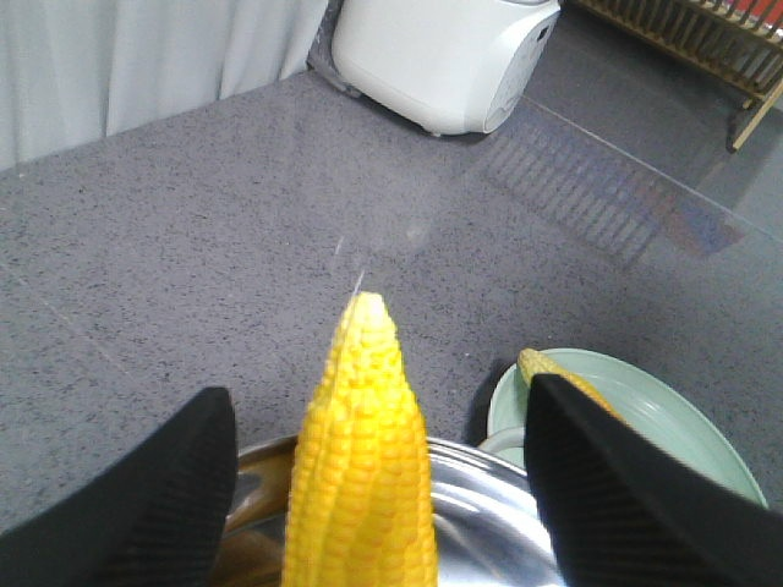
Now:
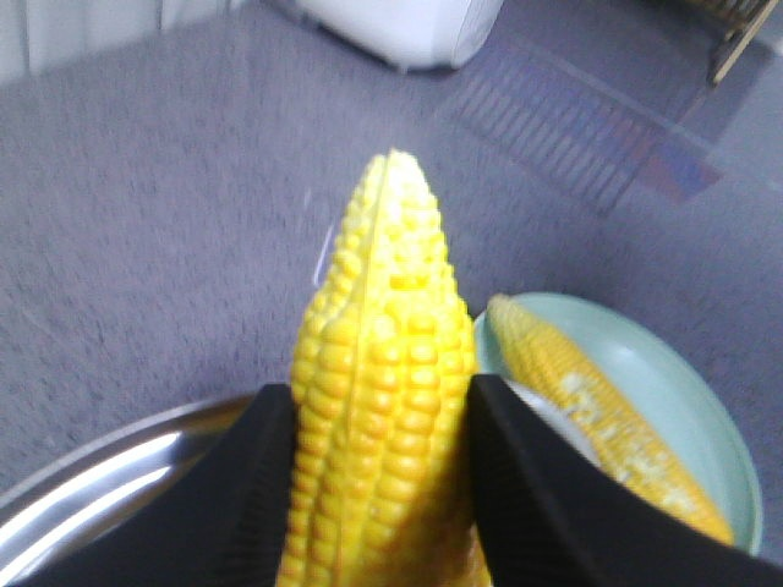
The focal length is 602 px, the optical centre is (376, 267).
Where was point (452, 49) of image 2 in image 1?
[482, 121]
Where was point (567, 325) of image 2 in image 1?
[592, 377]
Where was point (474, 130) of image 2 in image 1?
[502, 191]
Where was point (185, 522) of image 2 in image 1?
on the gripper
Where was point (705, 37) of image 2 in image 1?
[723, 105]
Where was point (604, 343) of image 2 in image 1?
[629, 395]
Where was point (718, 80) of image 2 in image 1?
[737, 146]
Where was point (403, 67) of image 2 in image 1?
[436, 134]
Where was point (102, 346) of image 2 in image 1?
[169, 382]
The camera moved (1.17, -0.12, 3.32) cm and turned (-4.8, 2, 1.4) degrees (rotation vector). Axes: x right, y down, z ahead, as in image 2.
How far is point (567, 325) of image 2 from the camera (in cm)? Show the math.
In image 1: (592, 377)
Lens distortion: small
With the camera's turn undone = (592, 377) rotated by (4.8, -2, -1.4) degrees = (568, 320)
Shift in y = 320 - 325 = -5 px, too small to triangulate
Depth: about 40.2 cm
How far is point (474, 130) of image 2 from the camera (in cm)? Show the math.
In image 1: (502, 191)
Lens distortion: small
With the camera's turn undone = (502, 191) rotated by (4.8, -2, -1.4) degrees = (479, 137)
Shift in y = 137 - 130 = 7 px, too small to triangulate
Depth: about 57.1 cm
